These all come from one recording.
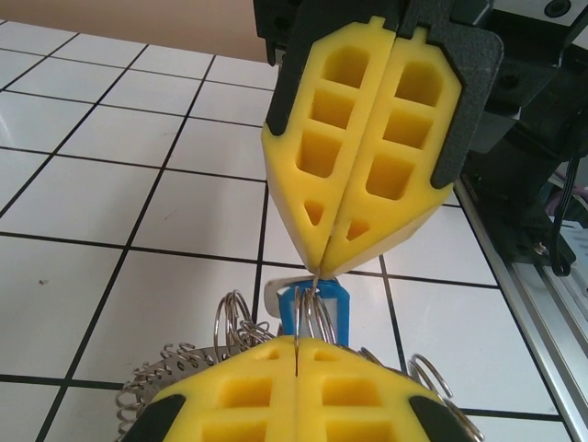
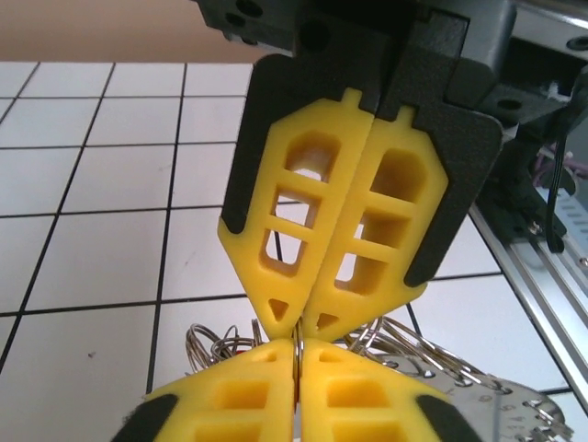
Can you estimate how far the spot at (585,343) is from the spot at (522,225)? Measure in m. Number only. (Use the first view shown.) 0.118
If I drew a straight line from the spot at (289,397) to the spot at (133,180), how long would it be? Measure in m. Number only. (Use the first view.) 0.304
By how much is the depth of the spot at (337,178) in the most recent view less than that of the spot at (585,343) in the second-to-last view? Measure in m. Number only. 0.194
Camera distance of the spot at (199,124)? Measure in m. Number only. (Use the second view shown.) 0.440
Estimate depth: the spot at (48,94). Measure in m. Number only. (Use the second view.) 0.456
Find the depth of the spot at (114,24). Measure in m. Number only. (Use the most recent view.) 0.533
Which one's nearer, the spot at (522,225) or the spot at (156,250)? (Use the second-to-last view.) spot at (156,250)
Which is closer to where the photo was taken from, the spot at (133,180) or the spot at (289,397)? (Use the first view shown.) spot at (289,397)
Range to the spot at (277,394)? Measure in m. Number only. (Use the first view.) 0.066
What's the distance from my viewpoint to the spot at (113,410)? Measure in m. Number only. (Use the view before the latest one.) 0.194
